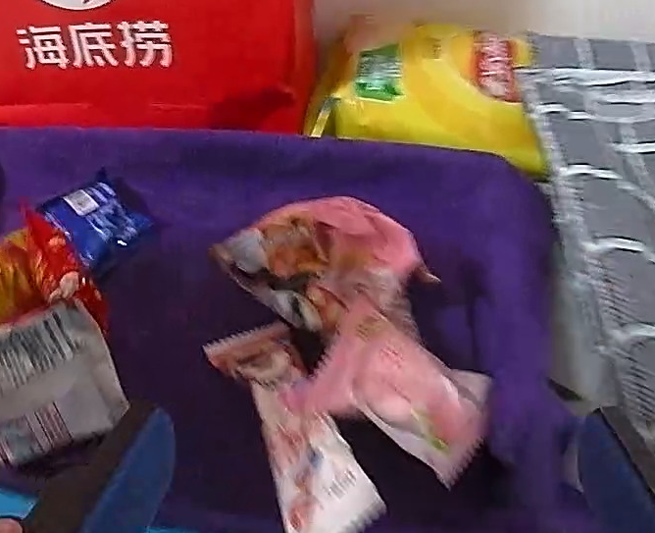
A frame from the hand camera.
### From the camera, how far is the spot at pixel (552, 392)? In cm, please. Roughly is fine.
around 22 cm

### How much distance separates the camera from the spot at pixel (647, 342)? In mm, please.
around 217 mm

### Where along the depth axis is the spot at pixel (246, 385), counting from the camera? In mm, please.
around 263 mm

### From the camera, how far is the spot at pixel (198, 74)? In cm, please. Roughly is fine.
around 30 cm

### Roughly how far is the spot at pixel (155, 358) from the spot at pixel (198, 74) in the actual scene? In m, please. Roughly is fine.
around 0.15 m

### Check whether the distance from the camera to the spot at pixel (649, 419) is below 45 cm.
yes

